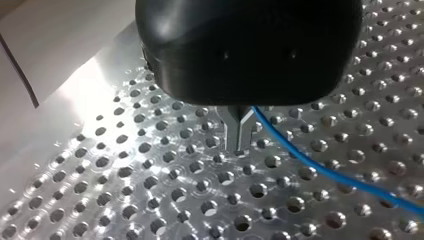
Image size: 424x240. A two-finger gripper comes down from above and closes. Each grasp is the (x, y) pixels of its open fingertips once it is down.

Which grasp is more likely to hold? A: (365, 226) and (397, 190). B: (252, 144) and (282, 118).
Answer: B

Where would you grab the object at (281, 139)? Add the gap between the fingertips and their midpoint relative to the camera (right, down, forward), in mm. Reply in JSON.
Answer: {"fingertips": [[239, 108], [321, 176]], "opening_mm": 69, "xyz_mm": [36, 5, 181]}

